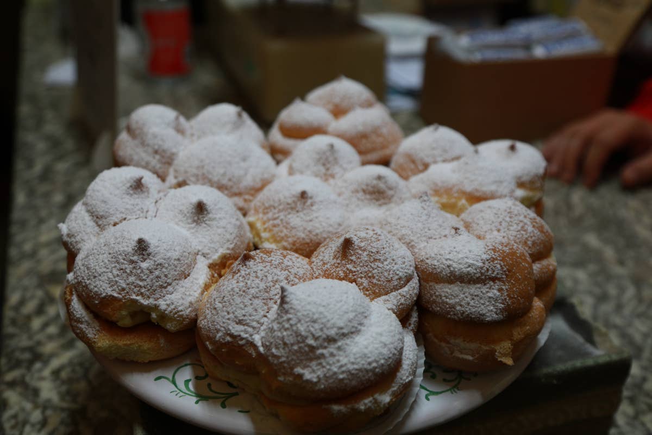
depth to the sugar-dusted bun at (x=137, y=290) ... 466 millimeters
the stack of packets z distance from camera ... 908 millimeters
camera-to-surface at (x=329, y=262) distance ... 483 millimeters
camera depth of the surface at (x=110, y=264) ... 472 millimeters
more distant: the surface at (x=327, y=214) or the surface at (x=512, y=38) ... the surface at (x=512, y=38)
